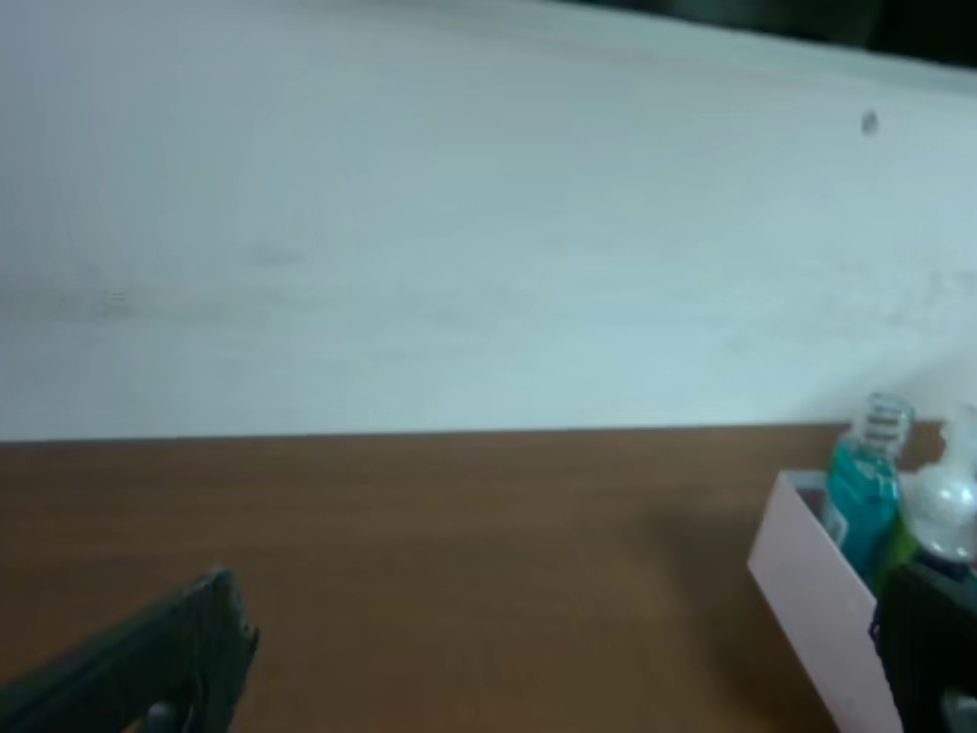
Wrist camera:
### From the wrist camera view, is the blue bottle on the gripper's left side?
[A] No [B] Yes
A

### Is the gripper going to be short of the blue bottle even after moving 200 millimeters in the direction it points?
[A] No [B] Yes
B

